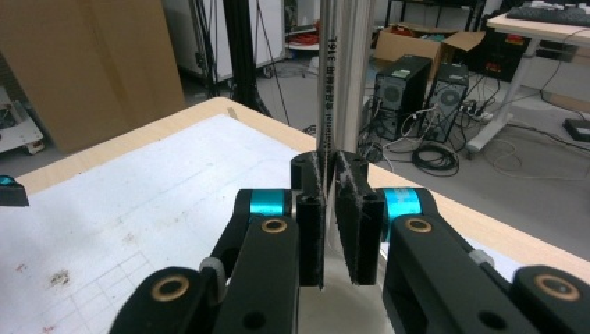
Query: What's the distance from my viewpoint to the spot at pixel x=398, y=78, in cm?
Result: Looks like 148.3 cm.
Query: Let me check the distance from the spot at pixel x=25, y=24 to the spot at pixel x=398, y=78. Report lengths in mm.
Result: approx 1650 mm
